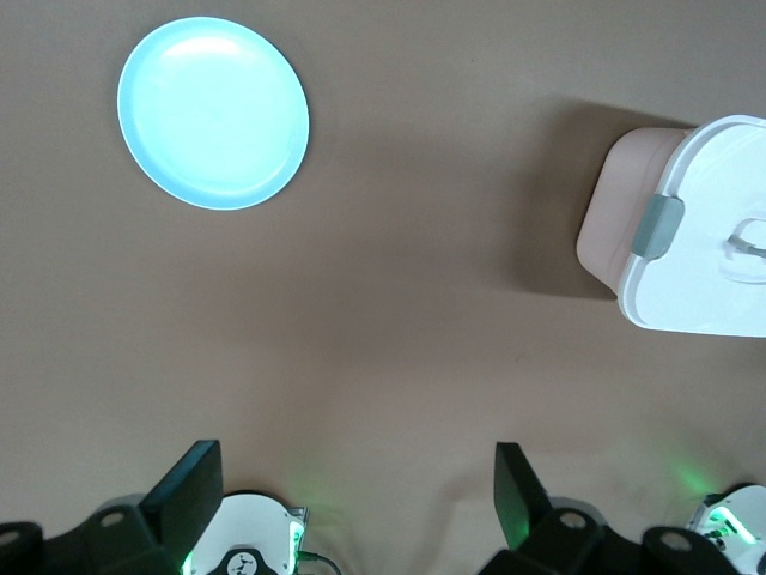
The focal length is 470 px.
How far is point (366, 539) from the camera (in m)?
0.814
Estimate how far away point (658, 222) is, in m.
0.470
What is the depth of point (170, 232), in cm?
52.5
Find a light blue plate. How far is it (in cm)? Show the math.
Location: (213, 108)
Edges: (149, 177), (275, 51)
Span in pixels = sqrt((275 - 149)^2 + (177 - 51)^2) = 178 px
Actual span: about 18.4 cm
Depth = focal length * actual span / span in pixels = 470 * 18.4 / 178 = 48.6 cm
